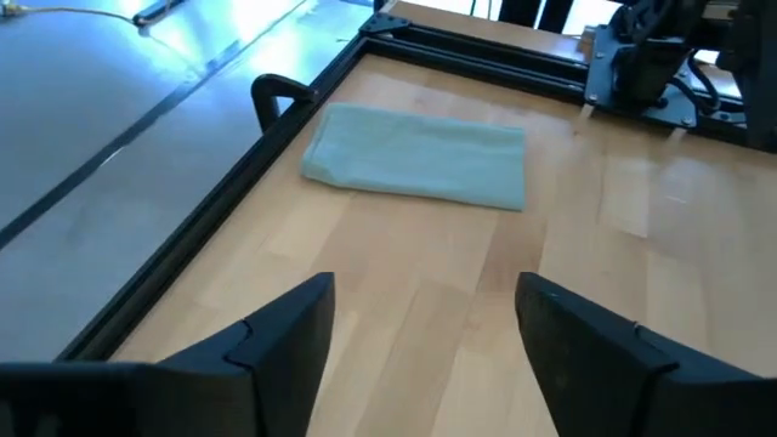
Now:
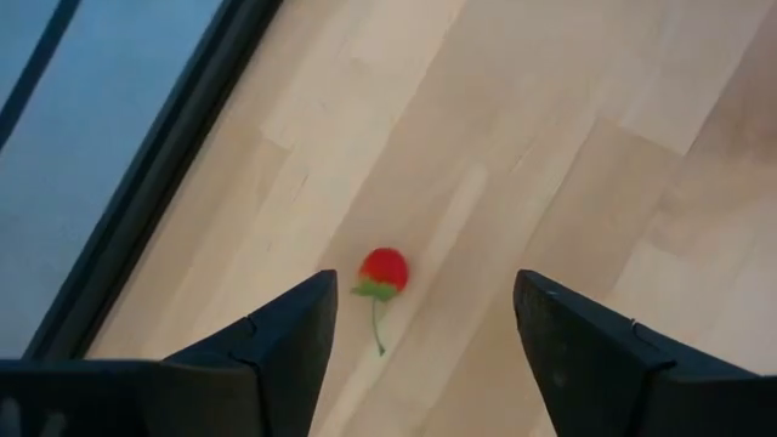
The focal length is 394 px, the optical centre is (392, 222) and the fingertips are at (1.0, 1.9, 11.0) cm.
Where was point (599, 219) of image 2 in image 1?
[431, 337]
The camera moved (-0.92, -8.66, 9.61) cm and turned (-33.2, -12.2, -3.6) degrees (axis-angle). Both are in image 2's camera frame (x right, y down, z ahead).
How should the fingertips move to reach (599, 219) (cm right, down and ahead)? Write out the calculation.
In image 1: (431, 337)
Lens distortion: small
Corrected for the turn = (431, 337) rotated by (33.2, 12.2, 3.6) degrees = (521, 106)
Disparity in y = 106 - 219 = -113 px
Pixels from centre = 106 - 222 = -116 px
Depth = (focal length * move down - pixels from centre * move ahead) / disparity = (394 * (-8.66) - (-116) * 9.61) / (-113) = (-3412.04 - (-1114.76)) / (-113) = -2297.28 / (-113) = 20.3 cm
Right of the camera = (x - centre x) * depth / focal length = (599 - 392) * 20.3 / 394 = 10.7 cm
Down from the camera = (y - centre y) * depth / focal length = (219 - 222) * 20.3 / 394 = -0.2 cm
Offset = (right, down, depth) - fingertips = (10.7, -0.2, 20.3) - (1.0, 1.9, 11.0) = (9.7, -2.1, 9.3) cm
Would closing now pinch that exact spot? no
